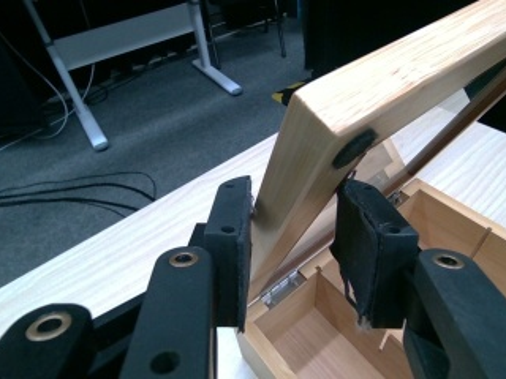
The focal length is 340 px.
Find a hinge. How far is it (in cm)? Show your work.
Location: (285, 288)
Opposite edges: (265, 304), (300, 274)
Size in pixels = √((300 − 265)² + (304 − 274)²) = 46 px
True size ≈ 3.8 cm
Depth = focal length × true size / size in pixels = 340 × 3.8 / 46 = 28.1 cm
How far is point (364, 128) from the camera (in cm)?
6.7
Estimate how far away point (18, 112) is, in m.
1.64
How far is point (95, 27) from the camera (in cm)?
179.7
